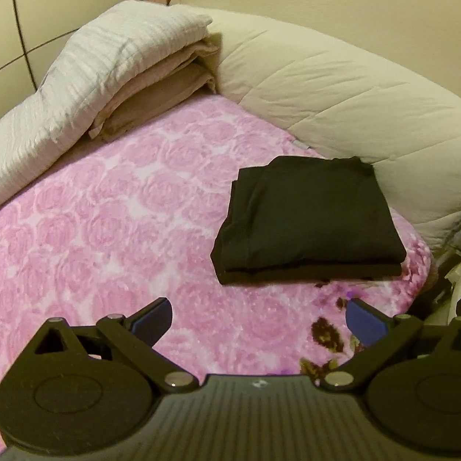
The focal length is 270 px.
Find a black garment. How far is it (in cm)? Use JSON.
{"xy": [307, 220], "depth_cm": 50.5}
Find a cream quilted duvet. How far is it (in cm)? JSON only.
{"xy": [356, 106], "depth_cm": 56.0}
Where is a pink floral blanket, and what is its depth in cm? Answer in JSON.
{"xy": [92, 235], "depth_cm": 55.2}
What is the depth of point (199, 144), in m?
0.729
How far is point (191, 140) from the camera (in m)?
0.736
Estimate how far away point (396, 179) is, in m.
0.565
